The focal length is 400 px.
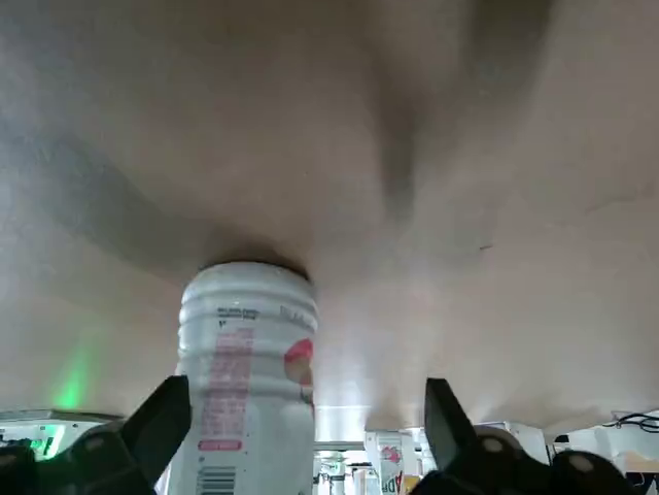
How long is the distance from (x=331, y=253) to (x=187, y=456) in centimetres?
9.5

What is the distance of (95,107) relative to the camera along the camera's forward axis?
0.11 meters

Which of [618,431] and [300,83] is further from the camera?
[618,431]

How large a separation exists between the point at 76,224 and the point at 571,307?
25.8 centimetres

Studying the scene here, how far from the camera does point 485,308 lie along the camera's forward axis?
0.23m

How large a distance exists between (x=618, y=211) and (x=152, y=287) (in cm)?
21.0

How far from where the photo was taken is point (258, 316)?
16.7 cm

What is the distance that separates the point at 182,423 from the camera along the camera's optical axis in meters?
0.13

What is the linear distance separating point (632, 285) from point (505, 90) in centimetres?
16.4

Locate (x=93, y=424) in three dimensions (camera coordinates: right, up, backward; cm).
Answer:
(-42.8, -30.7, -71.1)

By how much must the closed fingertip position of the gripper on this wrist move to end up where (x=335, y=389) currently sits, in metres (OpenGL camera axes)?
(0.013, -0.105, -0.301)

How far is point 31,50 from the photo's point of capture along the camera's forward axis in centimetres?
9.2

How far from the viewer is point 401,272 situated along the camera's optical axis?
0.19m

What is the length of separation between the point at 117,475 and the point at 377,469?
3.270 ft

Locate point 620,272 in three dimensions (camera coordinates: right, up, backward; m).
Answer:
(0.140, -0.009, -0.191)

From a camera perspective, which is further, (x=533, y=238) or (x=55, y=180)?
(x=533, y=238)

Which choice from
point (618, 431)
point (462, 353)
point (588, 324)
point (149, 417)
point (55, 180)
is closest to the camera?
point (149, 417)

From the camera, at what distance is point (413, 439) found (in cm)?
95.3

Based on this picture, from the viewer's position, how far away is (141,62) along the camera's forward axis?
0.10 m

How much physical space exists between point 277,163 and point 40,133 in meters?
0.07

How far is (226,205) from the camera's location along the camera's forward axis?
0.14 metres

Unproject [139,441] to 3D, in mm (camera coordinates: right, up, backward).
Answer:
(-51, -51, -106)

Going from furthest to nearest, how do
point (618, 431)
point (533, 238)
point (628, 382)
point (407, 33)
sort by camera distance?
point (618, 431)
point (628, 382)
point (533, 238)
point (407, 33)

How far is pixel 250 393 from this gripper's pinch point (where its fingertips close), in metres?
0.02

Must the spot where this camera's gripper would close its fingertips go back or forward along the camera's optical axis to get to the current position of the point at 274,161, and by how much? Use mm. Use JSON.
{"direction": "back", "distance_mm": 31}

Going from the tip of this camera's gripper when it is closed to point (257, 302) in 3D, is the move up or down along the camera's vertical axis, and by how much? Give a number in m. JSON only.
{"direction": "up", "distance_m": 0.030}

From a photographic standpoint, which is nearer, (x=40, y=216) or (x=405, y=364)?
(x=40, y=216)
